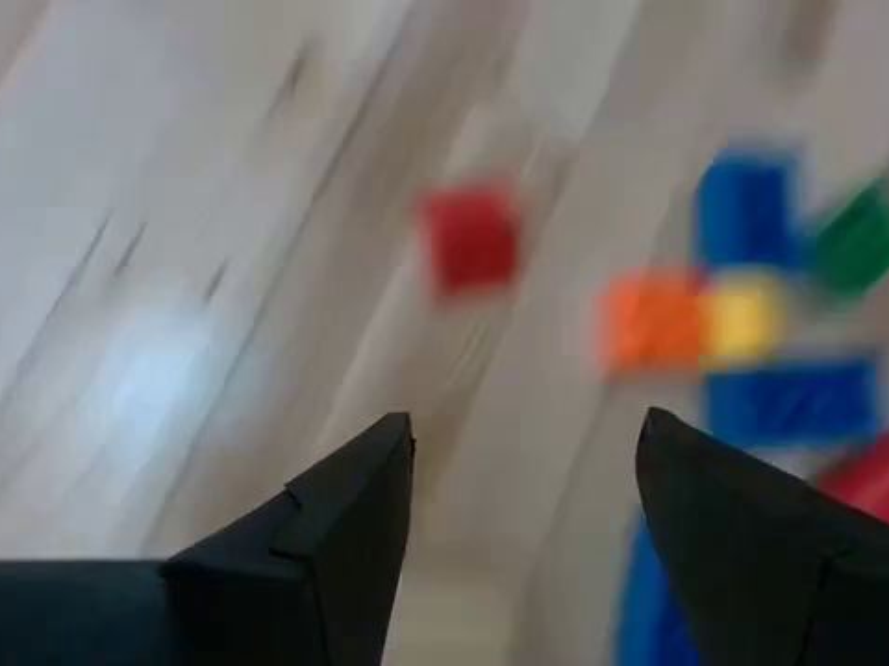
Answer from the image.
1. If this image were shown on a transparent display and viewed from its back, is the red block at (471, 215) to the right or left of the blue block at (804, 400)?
right
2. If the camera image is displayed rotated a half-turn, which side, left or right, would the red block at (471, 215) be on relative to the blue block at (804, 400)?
right
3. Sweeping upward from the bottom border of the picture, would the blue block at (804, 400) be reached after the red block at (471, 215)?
no
